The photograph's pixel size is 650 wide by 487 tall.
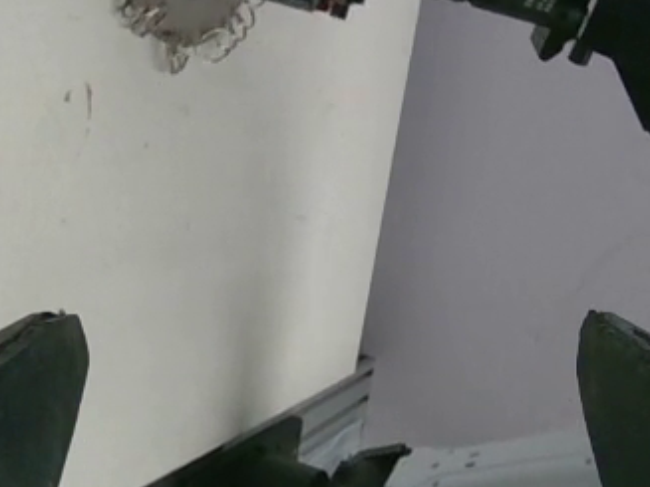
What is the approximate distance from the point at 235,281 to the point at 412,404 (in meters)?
0.400

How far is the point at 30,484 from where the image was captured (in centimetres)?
12.5

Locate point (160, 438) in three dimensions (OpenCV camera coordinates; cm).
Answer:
(-10.1, 12.5, 55.8)

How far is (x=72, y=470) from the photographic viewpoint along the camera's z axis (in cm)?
47.4

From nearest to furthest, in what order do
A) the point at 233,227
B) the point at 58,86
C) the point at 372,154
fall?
1. the point at 58,86
2. the point at 233,227
3. the point at 372,154

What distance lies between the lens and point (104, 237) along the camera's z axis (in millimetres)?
464

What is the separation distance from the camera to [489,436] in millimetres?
933

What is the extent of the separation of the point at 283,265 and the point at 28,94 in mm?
327

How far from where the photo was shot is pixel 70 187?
431 mm

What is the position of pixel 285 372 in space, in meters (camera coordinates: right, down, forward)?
(-0.028, 0.111, 0.737)

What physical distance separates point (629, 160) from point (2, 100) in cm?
65.1

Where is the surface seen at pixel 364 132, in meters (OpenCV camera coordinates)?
(0.044, -0.103, 0.813)

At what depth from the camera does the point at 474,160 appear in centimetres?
89.4

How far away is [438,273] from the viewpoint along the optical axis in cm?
92.2

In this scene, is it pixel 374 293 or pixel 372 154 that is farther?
pixel 374 293

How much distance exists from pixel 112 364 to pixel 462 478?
0.766 feet

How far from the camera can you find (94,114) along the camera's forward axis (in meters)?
0.438

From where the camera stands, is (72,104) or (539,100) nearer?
(72,104)

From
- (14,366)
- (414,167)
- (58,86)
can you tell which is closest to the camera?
(14,366)

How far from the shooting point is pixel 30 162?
402mm

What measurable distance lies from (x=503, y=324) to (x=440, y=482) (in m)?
0.371

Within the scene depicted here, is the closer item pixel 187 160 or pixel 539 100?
pixel 187 160

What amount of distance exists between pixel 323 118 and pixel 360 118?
0.086 meters
